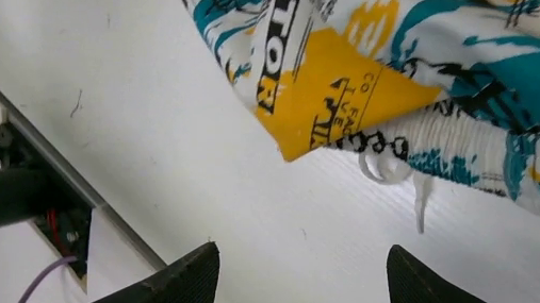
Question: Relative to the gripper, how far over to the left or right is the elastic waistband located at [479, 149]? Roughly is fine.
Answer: right: 0.06 m

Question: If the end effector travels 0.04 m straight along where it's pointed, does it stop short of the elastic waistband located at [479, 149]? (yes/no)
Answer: no

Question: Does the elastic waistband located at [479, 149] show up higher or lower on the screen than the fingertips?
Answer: higher

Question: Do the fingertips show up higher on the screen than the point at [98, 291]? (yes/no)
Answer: yes

